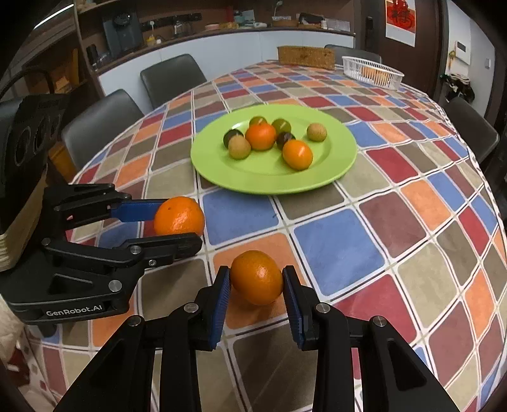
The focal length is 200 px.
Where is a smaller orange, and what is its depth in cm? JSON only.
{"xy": [296, 152], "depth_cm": 19.9}
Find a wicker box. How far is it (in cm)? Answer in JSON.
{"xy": [321, 57], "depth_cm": 58.3}
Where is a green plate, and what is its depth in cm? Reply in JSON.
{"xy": [263, 173], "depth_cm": 21.6}
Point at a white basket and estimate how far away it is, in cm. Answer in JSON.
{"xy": [365, 70], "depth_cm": 46.3}
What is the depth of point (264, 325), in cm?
12.8
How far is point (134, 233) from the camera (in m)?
0.192
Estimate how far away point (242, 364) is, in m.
0.111
